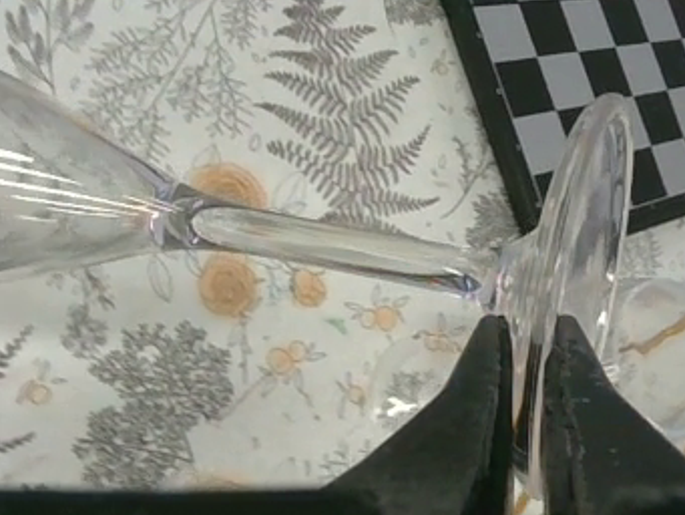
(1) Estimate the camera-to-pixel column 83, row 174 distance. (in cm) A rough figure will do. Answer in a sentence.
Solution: Pixel column 83, row 174 sits 18 centimeters from the camera.
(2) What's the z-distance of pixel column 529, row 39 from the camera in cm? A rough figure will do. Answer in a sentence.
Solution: Pixel column 529, row 39 appears at a camera distance of 52 centimeters.
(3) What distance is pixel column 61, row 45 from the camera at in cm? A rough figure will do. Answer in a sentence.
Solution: The z-distance from the camera to pixel column 61, row 45 is 42 centimeters.
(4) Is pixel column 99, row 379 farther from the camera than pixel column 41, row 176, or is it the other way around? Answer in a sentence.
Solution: Checking pixel column 99, row 379 against pixel column 41, row 176, the farther from the camera turns out to be pixel column 99, row 379.
